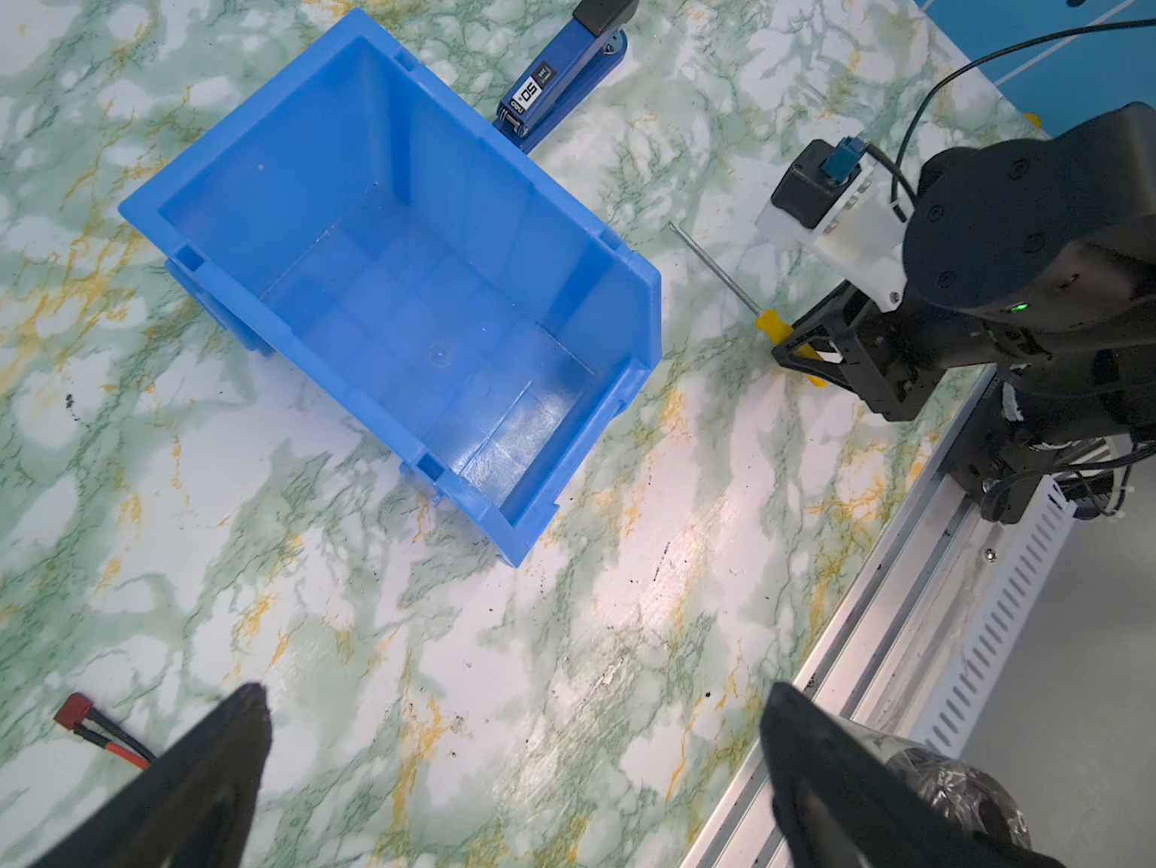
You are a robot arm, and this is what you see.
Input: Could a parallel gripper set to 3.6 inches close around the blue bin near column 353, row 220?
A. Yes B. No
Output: B
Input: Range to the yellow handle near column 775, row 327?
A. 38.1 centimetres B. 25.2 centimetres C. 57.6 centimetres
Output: A
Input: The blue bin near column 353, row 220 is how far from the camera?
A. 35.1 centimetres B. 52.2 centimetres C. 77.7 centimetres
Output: A
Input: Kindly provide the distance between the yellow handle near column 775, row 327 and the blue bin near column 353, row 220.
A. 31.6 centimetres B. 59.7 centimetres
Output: A
